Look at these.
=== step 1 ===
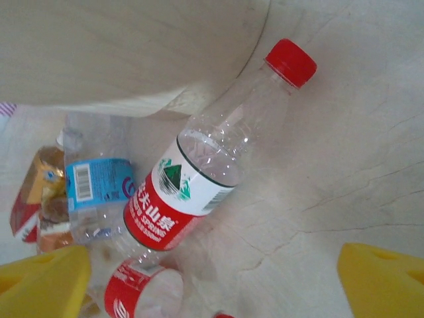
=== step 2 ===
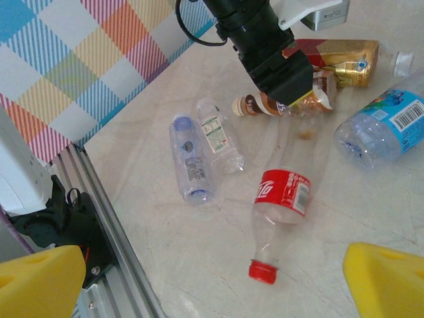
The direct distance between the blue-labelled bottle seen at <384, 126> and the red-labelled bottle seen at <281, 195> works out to 0.135m.
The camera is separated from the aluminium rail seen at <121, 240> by 0.454m.
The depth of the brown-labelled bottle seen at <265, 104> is 0.414m.
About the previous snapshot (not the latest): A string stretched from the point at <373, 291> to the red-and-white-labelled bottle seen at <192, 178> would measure 0.129m.
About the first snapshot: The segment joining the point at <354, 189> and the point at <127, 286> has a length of 0.205m.
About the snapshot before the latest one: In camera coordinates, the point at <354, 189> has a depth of 0.178m.
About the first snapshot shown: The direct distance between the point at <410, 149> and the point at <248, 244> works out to 0.137m.
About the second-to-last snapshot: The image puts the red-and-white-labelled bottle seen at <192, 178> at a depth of 0.187m.
